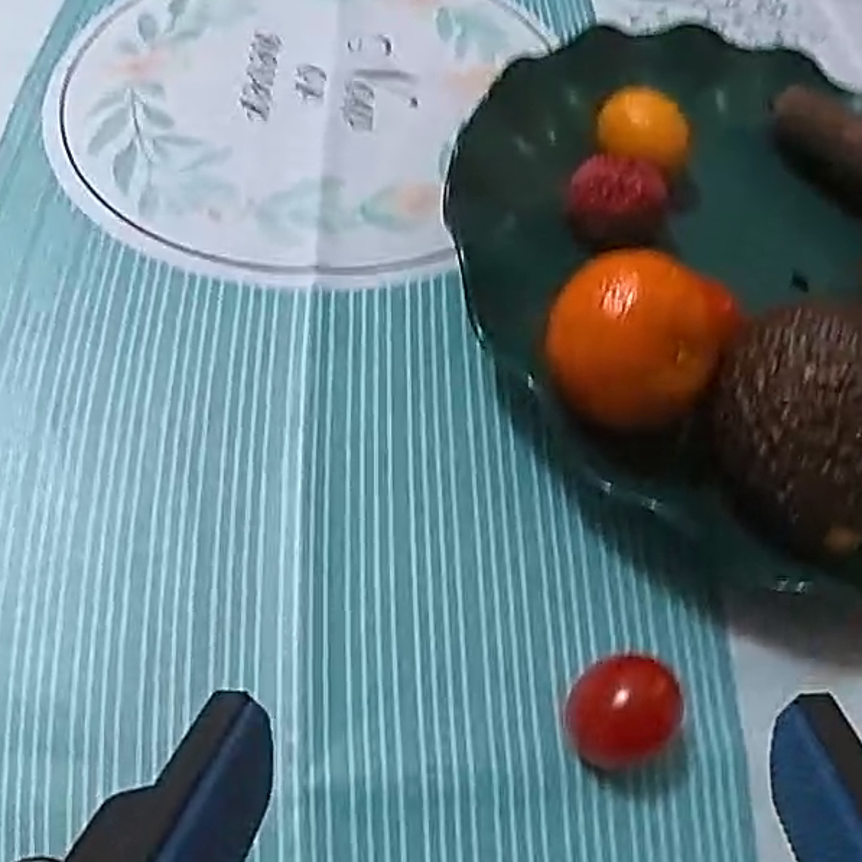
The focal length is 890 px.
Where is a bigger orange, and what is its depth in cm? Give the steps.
Location: (631, 321)
Opposite edges: (611, 429), (653, 249)
Size in pixels = √((653 − 611)² + (429 − 249)²) = 185 px
Physical size ≈ 4.6 cm
Distance = focal length × physical size ÷ size in pixels = 890 × 4.6 ÷ 185 = 22.1 cm
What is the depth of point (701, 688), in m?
0.225
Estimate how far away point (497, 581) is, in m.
0.227
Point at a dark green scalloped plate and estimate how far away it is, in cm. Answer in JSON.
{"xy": [760, 230], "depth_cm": 30.0}
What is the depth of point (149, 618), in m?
0.202
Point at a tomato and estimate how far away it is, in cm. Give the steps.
Location: (624, 712)
Opposite edges: (570, 737), (677, 683)
Size in pixels = √((677 − 570)² + (737 − 683)²) = 120 px
Physical size ≈ 2.7 cm
Distance = focal length × physical size ÷ size in pixels = 890 × 2.7 ÷ 120 = 20.0 cm
